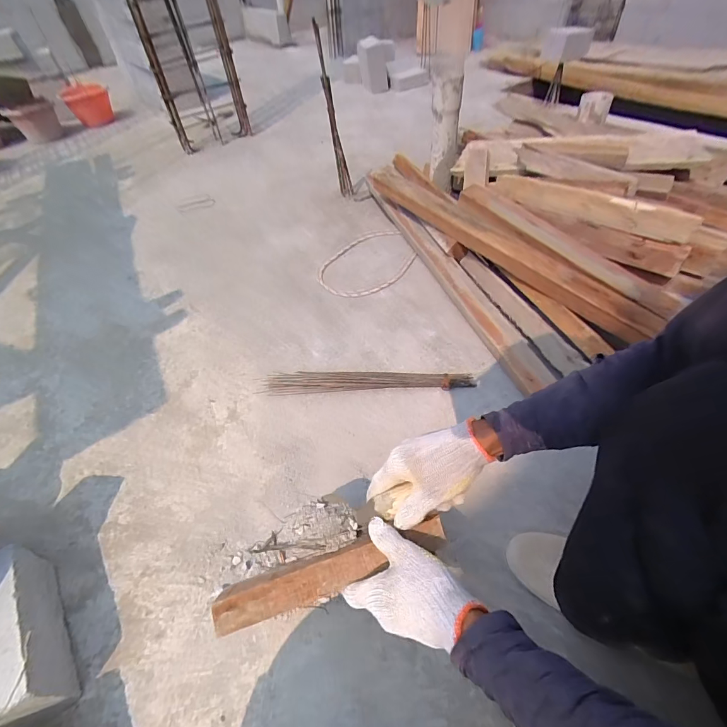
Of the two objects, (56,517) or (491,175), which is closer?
(56,517)

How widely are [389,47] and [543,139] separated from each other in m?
1.12

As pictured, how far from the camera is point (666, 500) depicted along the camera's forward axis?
277 mm

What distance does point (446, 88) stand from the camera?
0.95 metres

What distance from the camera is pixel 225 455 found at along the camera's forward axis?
703 millimetres

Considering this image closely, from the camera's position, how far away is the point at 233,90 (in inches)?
74.80

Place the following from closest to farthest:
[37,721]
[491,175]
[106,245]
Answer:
1. [37,721]
2. [491,175]
3. [106,245]

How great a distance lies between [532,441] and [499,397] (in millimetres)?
339

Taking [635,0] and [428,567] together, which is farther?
[635,0]

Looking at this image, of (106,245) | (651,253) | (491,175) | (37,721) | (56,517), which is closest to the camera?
(37,721)

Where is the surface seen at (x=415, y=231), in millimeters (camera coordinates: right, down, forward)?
(141, -356, 1028)

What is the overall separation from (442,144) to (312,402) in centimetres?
81.5

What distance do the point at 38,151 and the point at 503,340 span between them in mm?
2564

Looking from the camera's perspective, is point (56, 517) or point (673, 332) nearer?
point (673, 332)

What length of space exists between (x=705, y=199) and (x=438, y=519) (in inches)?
43.73

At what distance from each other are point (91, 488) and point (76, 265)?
0.80 m

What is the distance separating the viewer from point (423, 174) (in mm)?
1160

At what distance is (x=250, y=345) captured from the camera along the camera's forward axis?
88.3 centimetres

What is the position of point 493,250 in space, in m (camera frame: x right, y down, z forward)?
(0.283, -0.246, 0.828)

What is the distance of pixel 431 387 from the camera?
75.8 cm

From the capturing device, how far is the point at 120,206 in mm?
1467

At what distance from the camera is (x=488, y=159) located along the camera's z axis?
103.6cm

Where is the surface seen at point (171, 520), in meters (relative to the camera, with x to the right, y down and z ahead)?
(-0.318, 0.260, 0.627)
